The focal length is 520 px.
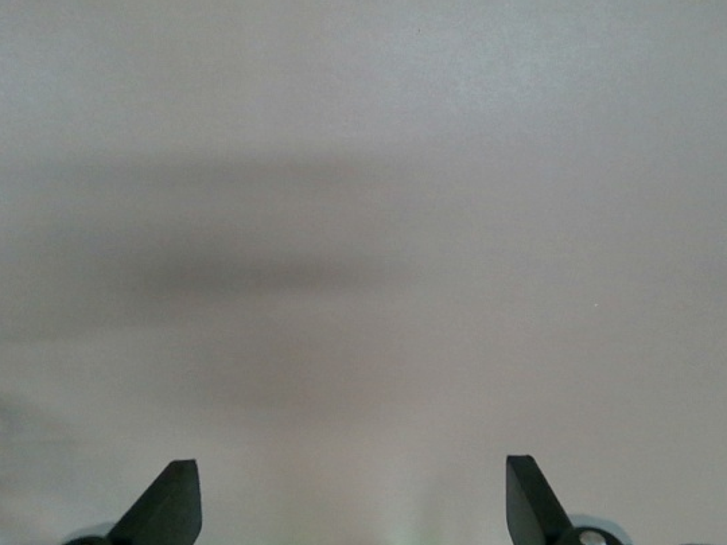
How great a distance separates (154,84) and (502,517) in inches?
25.16

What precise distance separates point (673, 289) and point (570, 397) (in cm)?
16.6

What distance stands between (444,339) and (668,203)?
0.897ft

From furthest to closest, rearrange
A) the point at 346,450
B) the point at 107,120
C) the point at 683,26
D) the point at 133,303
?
the point at 346,450 > the point at 133,303 > the point at 107,120 > the point at 683,26

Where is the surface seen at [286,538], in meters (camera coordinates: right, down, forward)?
(-0.100, 0.347, 0.677)

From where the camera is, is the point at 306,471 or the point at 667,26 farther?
the point at 306,471

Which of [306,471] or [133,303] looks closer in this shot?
[133,303]

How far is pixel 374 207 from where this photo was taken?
0.539m

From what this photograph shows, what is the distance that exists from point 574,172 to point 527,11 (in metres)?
0.160

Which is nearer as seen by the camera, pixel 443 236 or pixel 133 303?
pixel 443 236

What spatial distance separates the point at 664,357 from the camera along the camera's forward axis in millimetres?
572

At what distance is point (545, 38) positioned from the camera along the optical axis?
481 mm

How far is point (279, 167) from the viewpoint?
0.532 m

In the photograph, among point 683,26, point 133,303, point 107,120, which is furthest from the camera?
point 133,303

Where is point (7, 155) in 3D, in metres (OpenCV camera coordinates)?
(-0.361, -0.119, 0.542)

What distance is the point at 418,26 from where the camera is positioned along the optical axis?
0.484m

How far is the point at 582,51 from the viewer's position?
48.2 centimetres

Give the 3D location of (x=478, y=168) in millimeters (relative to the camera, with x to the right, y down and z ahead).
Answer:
(116, -104, 521)

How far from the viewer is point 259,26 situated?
0.492 meters

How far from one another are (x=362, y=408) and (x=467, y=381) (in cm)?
12.7

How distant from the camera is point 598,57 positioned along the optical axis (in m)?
0.483

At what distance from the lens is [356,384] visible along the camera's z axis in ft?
1.976
